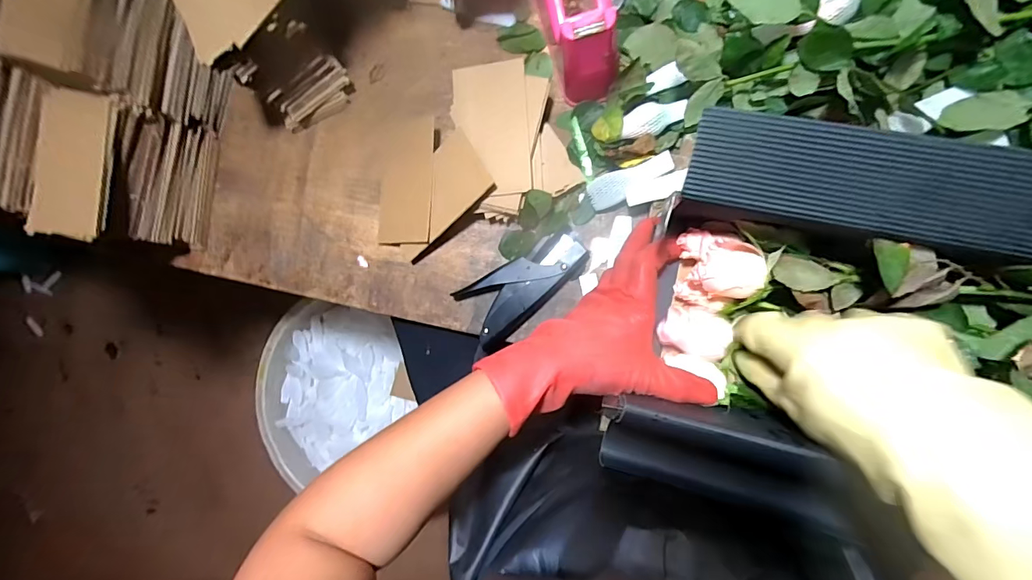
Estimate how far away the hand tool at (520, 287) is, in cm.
47.2
